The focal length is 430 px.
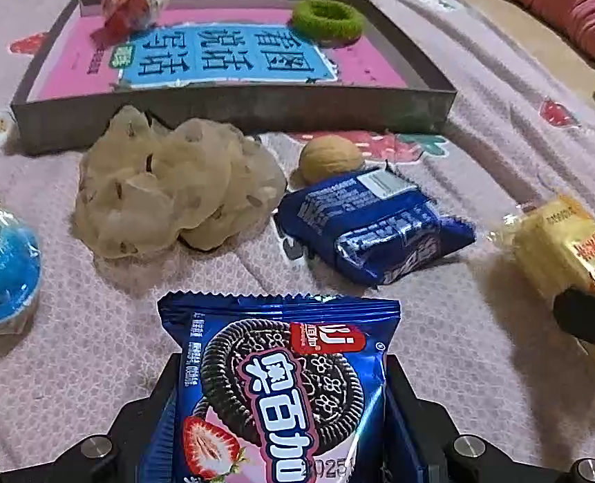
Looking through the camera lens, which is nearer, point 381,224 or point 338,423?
point 338,423

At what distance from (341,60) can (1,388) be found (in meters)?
0.345

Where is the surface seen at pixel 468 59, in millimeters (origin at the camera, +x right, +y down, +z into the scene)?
(184, -197, 405)

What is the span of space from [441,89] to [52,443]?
12.91 inches

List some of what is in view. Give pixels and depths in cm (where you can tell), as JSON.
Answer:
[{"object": "walnut", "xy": [329, 159], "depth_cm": 21.9}, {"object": "beige mesh bath puff", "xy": [171, 188]}, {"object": "blue strawberry cookie packet", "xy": [278, 417], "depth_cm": 9.3}, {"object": "green hair tie", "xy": [326, 19]}, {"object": "red wrapped toy egg", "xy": [133, 5], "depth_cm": 31.0}, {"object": "shallow grey tray", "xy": [240, 112], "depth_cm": 25.8}]

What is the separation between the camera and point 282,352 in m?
0.106

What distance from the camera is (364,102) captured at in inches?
10.80

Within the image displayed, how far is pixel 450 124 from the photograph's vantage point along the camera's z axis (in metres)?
0.303

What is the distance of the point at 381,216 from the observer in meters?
0.187

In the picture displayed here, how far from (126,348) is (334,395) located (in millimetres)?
90

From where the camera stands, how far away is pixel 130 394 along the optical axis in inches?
5.36

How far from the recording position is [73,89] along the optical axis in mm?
271

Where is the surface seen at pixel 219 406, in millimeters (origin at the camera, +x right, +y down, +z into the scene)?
(-18, 39, 95)

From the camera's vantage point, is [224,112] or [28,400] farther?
[224,112]

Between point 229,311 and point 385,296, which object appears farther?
point 385,296

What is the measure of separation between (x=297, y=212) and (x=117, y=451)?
145 millimetres

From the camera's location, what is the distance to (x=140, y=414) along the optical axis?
0.088 meters

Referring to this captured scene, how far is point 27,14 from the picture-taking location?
13.98 inches
